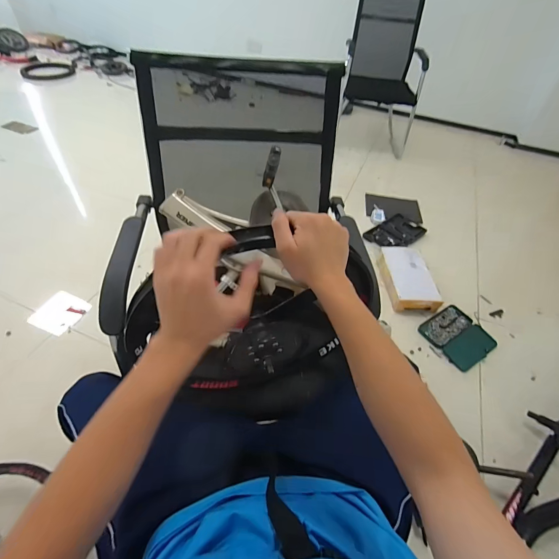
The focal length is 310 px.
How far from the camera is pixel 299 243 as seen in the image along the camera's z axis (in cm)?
37.8

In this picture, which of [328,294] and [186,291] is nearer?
[186,291]

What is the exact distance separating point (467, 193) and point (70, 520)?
8.094ft

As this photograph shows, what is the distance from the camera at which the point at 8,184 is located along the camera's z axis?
1940mm

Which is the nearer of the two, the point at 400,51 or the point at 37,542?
the point at 37,542

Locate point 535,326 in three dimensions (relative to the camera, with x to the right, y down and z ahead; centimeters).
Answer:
(116.2, 21.1, 143.2)

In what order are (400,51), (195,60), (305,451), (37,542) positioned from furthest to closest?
1. (400,51)
2. (195,60)
3. (305,451)
4. (37,542)

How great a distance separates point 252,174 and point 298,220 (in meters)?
0.48

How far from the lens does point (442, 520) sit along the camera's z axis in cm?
26.5

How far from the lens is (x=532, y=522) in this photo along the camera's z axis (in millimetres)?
899

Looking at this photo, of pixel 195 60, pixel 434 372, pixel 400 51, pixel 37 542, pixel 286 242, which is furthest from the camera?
pixel 400 51

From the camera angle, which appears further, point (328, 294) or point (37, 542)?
point (328, 294)

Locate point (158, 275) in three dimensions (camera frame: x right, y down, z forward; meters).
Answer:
(-0.130, -0.004, 0.338)

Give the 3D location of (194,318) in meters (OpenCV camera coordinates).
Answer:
(-0.087, 0.039, 0.321)

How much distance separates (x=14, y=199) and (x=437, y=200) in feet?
9.01

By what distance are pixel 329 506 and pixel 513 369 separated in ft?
4.12

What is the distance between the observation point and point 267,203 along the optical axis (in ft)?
2.43

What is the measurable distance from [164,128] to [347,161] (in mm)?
1860

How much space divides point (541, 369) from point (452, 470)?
1.35 meters

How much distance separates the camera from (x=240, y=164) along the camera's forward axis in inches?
31.54

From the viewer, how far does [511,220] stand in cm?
182.0

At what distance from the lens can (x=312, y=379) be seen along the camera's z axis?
27.07 inches

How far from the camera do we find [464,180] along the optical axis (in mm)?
2231
